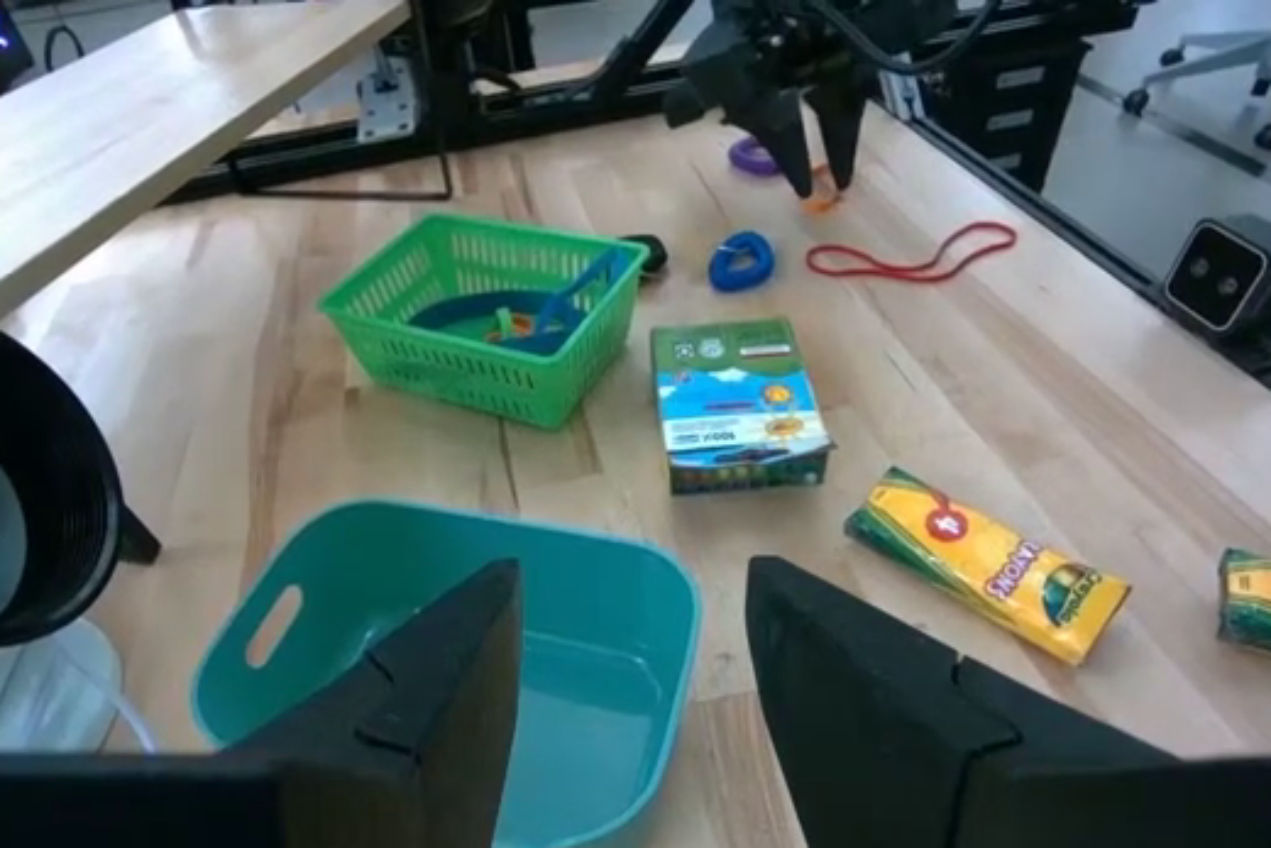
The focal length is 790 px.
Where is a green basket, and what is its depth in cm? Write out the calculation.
Position in the image: (465, 255)
Edge pixels: (350, 275), (620, 343)
Size in the image = √((620 - 350)² + (343 - 275)²) = 278 px
Actual size ≈ 15.7 cm
Depth = focal length · actual size / size in the image = 790 · 15.7 / 278 = 44.6 cm
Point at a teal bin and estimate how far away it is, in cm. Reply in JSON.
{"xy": [377, 553], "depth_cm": 30.7}
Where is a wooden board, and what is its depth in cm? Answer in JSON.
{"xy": [3, 194], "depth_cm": 35.8}
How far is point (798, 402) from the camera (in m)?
0.364
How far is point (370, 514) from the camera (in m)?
0.298
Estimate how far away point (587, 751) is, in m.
0.280
